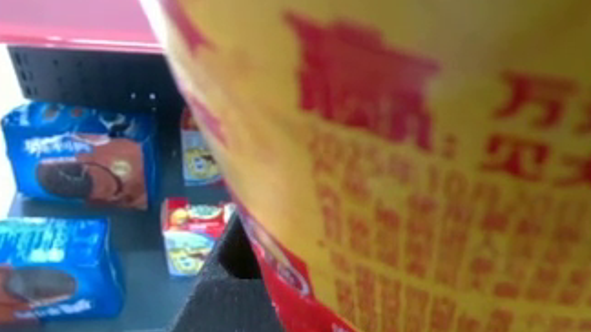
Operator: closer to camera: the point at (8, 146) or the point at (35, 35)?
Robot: the point at (35, 35)
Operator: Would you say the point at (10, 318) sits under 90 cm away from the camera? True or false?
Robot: true
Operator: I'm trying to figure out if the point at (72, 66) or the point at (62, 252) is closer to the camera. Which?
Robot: the point at (62, 252)
